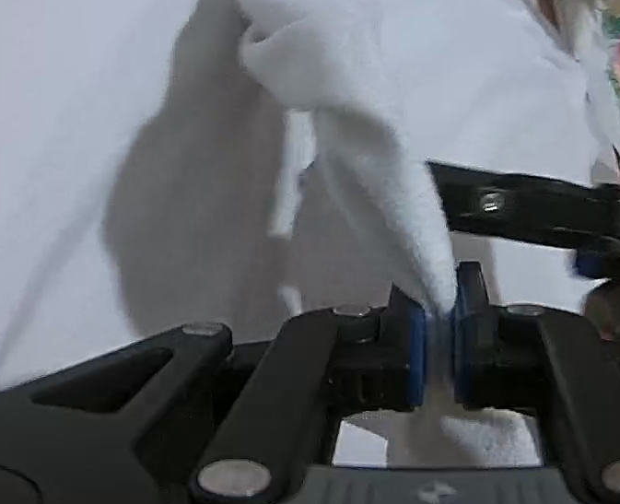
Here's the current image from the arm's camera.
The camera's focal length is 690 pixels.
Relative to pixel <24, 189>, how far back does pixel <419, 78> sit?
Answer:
Approximately 7.6 in.
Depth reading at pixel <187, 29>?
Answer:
Close to 8.6 in.
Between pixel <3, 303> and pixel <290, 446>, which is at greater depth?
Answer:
Farther: pixel <3, 303>
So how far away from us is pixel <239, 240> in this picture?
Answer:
Depth: 8.8 in.
